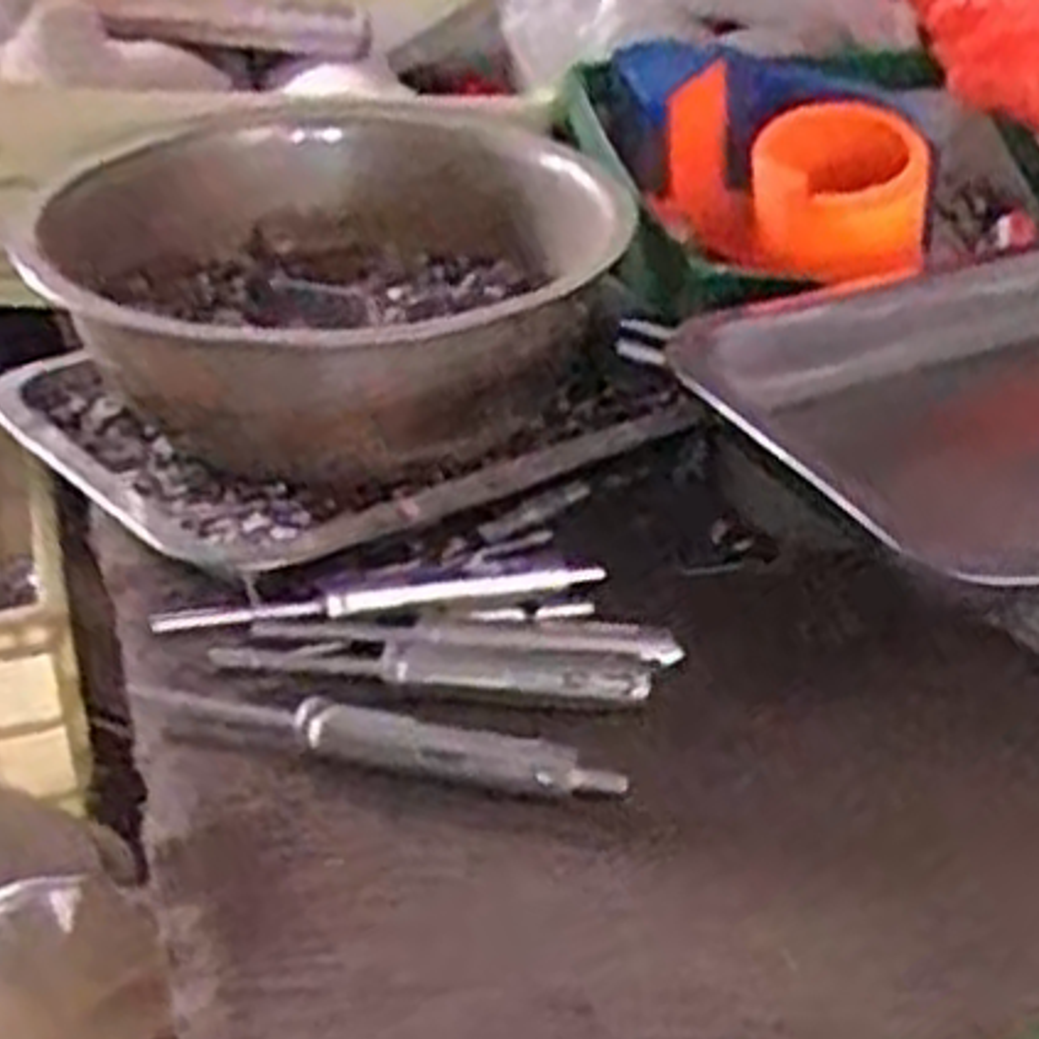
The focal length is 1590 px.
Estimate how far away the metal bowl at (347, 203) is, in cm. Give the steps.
Edge pixels: (10, 246), (630, 246)
Actual span ≈ 25.3 cm
Apparent span = 630 - 10 = 620 px
Depth = focal length * actual span / apparent span = 1590 * 25.3 / 620 = 64.9 cm
